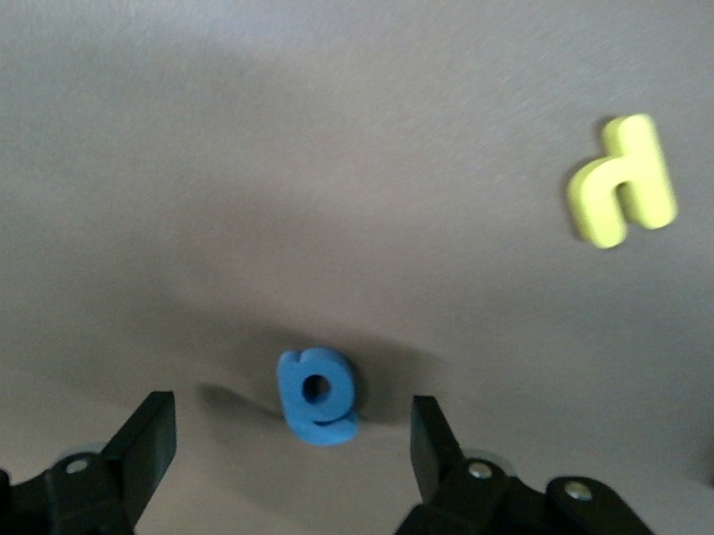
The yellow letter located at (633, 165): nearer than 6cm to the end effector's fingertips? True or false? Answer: False
